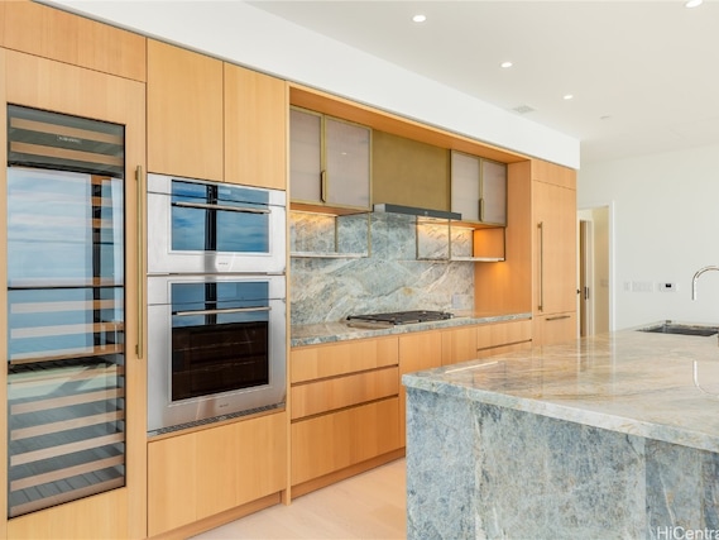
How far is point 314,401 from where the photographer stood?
298 cm

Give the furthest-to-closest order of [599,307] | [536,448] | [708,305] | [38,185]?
[599,307] > [708,305] > [38,185] > [536,448]

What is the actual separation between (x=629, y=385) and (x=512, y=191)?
3471mm

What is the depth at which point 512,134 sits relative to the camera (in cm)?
454

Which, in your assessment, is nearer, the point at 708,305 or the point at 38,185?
the point at 38,185

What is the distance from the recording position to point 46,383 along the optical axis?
6.72 ft

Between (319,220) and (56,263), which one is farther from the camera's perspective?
(319,220)

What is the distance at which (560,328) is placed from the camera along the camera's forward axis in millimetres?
5114

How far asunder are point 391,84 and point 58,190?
2.21 meters

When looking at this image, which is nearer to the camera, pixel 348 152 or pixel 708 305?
pixel 348 152

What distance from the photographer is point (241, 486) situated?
8.59 ft

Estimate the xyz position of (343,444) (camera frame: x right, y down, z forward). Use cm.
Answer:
(-10, 106, 313)

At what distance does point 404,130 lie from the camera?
150 inches

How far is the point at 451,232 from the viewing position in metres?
4.90

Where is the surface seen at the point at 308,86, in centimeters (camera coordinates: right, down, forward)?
(-29, -106, 297)

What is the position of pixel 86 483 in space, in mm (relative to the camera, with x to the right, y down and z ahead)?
(-1150, 900, 2155)

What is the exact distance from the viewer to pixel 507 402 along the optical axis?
60.1 inches

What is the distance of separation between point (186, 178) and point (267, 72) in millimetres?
780

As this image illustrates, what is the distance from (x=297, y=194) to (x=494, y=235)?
243cm

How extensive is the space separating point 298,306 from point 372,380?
746 mm

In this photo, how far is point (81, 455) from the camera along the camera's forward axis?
2.14 meters

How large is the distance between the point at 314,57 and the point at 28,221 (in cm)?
177

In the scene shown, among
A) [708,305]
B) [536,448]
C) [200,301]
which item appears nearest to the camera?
[536,448]
